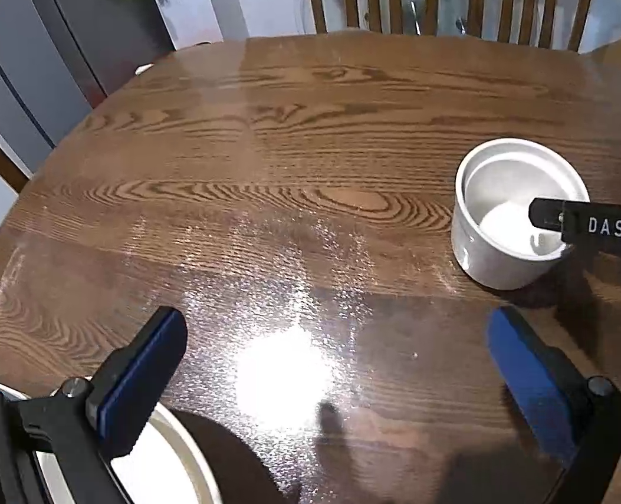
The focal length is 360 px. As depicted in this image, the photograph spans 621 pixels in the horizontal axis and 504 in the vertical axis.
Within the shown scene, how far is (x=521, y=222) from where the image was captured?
0.203 m

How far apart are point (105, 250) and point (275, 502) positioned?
0.241 meters

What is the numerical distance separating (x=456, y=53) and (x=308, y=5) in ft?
3.237

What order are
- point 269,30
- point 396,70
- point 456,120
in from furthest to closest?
point 269,30
point 396,70
point 456,120

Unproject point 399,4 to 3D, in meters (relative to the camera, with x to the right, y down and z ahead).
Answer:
(0.236, -0.676, 0.801)

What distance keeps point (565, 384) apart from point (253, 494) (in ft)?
0.602

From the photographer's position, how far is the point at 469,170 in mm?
189

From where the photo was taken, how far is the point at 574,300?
193mm

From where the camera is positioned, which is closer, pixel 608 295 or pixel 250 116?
pixel 608 295

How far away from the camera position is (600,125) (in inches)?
9.97

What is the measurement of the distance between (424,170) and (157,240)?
0.222 meters

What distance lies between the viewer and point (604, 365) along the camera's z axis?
16.8 centimetres

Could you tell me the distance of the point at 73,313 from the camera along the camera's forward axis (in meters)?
0.260

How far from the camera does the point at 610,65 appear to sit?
0.958 feet

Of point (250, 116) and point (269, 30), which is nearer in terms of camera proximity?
point (250, 116)

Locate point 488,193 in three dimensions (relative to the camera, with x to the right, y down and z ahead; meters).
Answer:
(0.111, -0.035, 0.204)

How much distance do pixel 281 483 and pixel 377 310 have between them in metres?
0.124

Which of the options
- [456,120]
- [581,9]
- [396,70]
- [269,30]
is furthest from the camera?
[269,30]

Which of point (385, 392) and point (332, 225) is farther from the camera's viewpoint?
point (332, 225)

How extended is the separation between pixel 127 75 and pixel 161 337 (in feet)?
4.097

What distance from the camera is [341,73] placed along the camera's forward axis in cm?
34.4

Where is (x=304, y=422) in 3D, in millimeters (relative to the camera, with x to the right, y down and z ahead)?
(-5, 101, 196)

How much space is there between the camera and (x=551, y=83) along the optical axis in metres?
0.289
